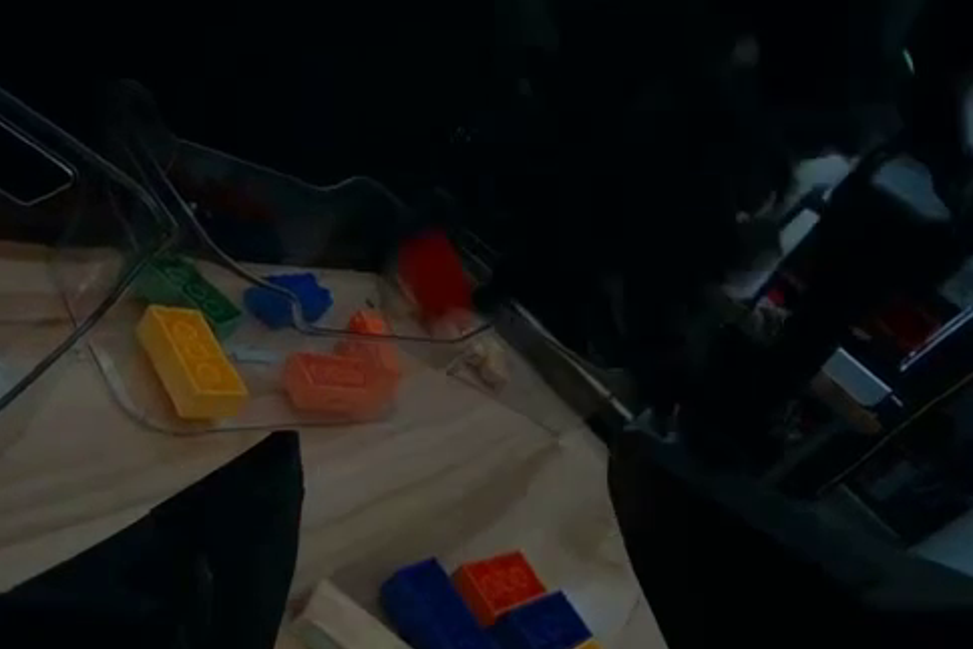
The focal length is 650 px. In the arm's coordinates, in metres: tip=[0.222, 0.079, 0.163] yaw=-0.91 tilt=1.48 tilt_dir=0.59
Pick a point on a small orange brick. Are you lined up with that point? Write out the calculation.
Small orange brick: at (499, 583)
Spot straight below the gripper: below the image
Gap right in the image ≈ 0.173 m
Gap up in the image ≈ 0.185 m
Image right, in the arm's axes = (cos(yaw), sin(yaw)) = (cos(-0.91), sin(-0.91)) = (0.614, -0.790)
Image up, in the arm's axes = (-sin(yaw), cos(yaw)) = (0.790, 0.614)
Move = gap right × image right + gap up × image up = 0.173 × (0.614, -0.790) + 0.185 × (0.790, 0.614) = (0.252, -0.023) m
New position = tip + move = (0.222, 0.079) + (0.252, -0.023) = (0.474, 0.056) m
Distance to move = √(0.252² + (-0.023)²) = 0.253 m
Lined up (within 0.02 m)? 0.253 ≥ 0.02, so no
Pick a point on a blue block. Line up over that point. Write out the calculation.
Blue block: at (539, 631)
Spot straight below the gripper: below the image
Gap right in the image ≈ 0.197 m
Gap up in the image ≈ 0.162 m
Image right, in the arm's axes = (cos(yaw), sin(yaw)) = (cos(-0.91), sin(-0.91)) = (0.614, -0.790)
Image up, in the arm's axes = (-sin(yaw), cos(yaw)) = (0.790, 0.614)
Move = gap right × image right + gap up × image up = 0.197 × (0.614, -0.790) + 0.162 × (0.790, 0.614) = (0.249, -0.056) m
New position = tip + move = (0.222, 0.079) + (0.249, -0.056) = (0.471, 0.023) m
Distance to move = √(0.249² + (-0.056)²) = 0.255 m
Lined up before moving (within 0.02 m)? 0.255 ≥ 0.02, so no
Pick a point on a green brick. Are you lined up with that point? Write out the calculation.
Green brick: at (171, 284)
Spot straight below the gripper: below the image
Gap right in the image ≈ -0.072 m
Gap up in the image ≈ 0.292 m
Image right, in the arm's axes = (cos(yaw), sin(yaw)) = (cos(-0.91), sin(-0.91)) = (0.614, -0.790)
Image up, in the arm's axes = (-sin(yaw), cos(yaw)) = (0.790, 0.614)
Move = gap right × image right + gap up × image up = -0.072 × (0.614, -0.790) + 0.292 × (0.790, 0.614) = (0.186, 0.236) m
New position = tip + move = (0.222, 0.079) + (0.186, 0.236) = (0.408, 0.315) m
Distance to move = √(0.186² + 0.236²) = 0.300 m
Lined up (within 0.02 m)? 0.300 ≥ 0.02, so no
